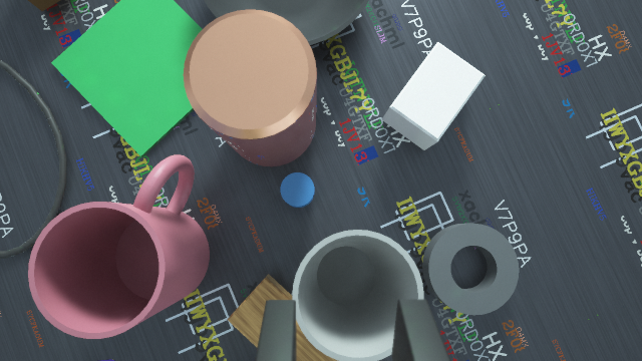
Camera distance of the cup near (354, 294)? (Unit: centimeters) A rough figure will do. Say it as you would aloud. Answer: thirty-four centimetres
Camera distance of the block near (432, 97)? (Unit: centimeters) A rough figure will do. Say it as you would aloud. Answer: thirty-one centimetres
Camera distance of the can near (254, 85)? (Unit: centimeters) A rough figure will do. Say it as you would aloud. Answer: twenty-three centimetres
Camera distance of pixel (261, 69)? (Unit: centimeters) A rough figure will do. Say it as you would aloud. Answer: twenty-three centimetres
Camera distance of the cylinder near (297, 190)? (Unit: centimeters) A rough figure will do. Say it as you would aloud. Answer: thirty-two centimetres
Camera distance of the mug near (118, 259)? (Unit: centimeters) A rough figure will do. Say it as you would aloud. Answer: thirty-four centimetres
